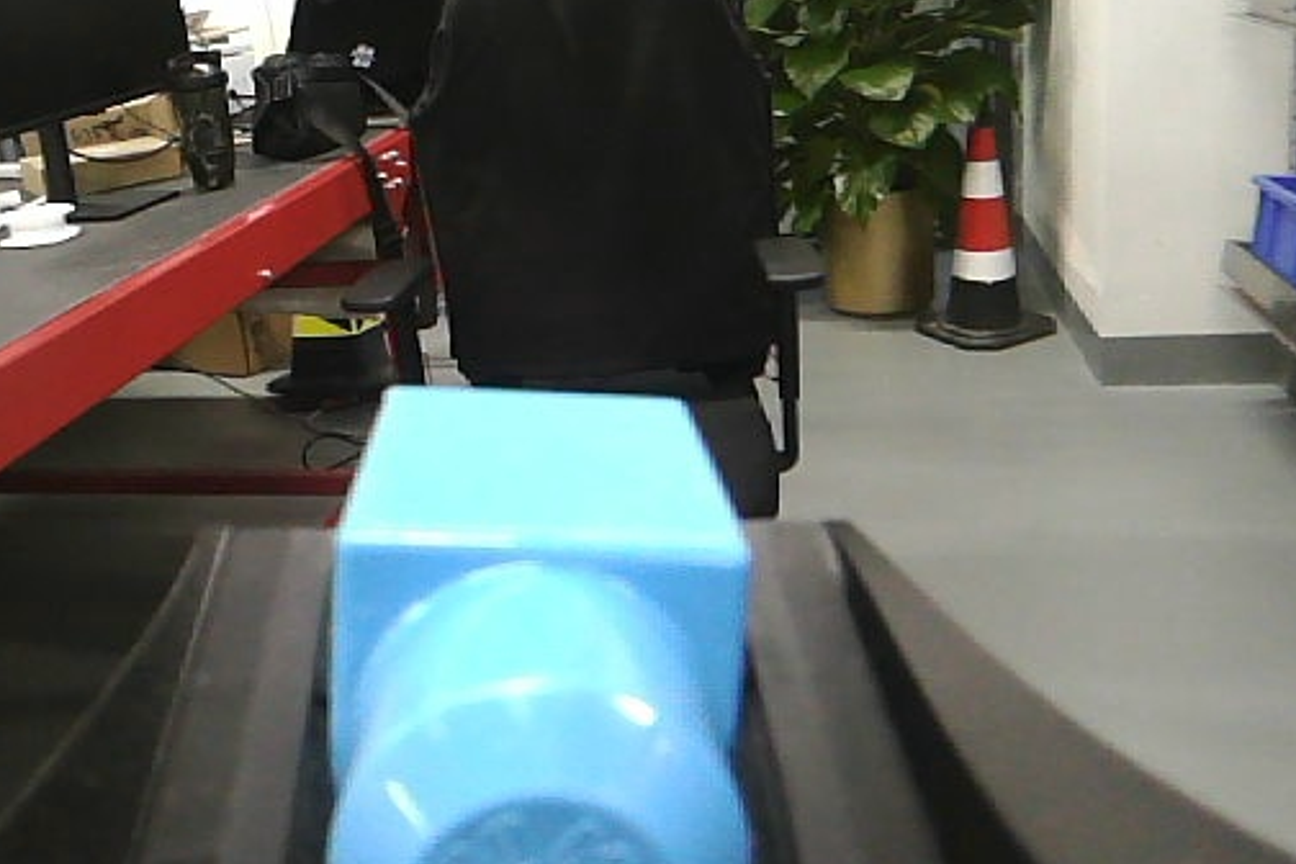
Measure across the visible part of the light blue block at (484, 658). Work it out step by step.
Physical size ≈ 2.9 cm
Edge pixels: (330, 658), (744, 658)
Size in pixels = 744 - 330 = 414 px
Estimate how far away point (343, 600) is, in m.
0.089
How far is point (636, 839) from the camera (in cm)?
7.5
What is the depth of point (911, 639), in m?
0.092
